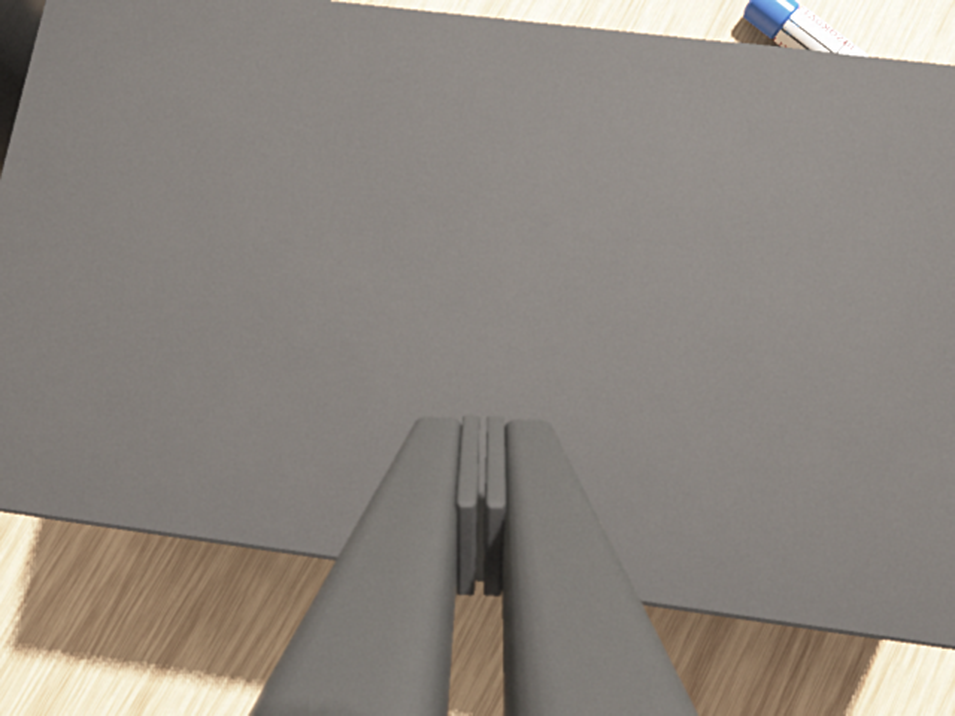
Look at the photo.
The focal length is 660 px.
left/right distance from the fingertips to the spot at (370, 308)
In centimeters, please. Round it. left by 2 cm
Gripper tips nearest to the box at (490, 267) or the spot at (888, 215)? the box
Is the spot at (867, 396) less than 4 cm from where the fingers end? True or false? false
